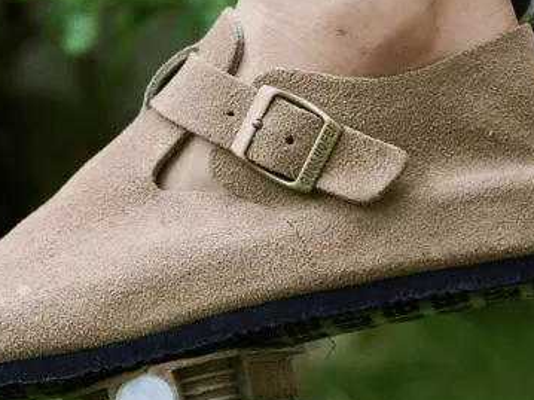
* **the shoe buckle observed depth:** 879 millimetres
* **depth to pixel (311,223):** 884 millimetres
* **3D distance between the shoe buckle at (313,153) and pixel (219,301):** 58 millimetres
* **the black rubber sole range from camera:** 883 millimetres
* **the khaki suede shoe distance to camera:** 885 millimetres
* **depth reading for pixel (311,118):** 880 millimetres
* **distance from camera to pixel (63,226):** 912 millimetres
* **pixel (219,301) depth:** 884 millimetres
